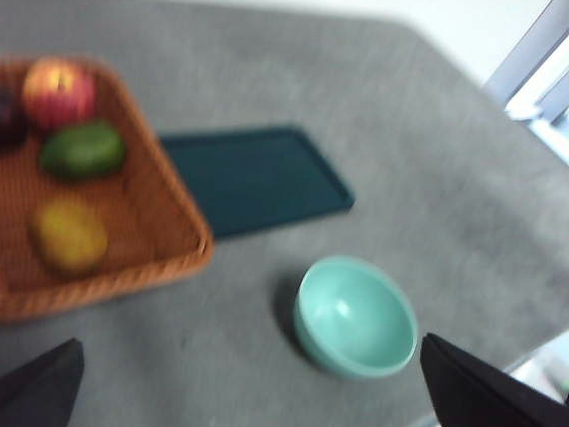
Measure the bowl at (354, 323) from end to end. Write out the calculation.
Real span ≈ 12.1 cm
Edges: (294, 317), (415, 317)
Span in pixels = 415 - 294 = 121 px
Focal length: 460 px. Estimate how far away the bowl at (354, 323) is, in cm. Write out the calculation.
Distance from the camera = focal length · real span / span in pixels = 460 · 12.1 / 121 = 46.0 cm
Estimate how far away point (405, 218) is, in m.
0.63
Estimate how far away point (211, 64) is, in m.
0.70
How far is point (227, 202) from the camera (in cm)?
52.7
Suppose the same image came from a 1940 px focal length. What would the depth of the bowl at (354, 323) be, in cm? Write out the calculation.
Distance from the camera = focal length · real span / span in pixels = 1940 · 12.1 / 121 = 194.0 cm
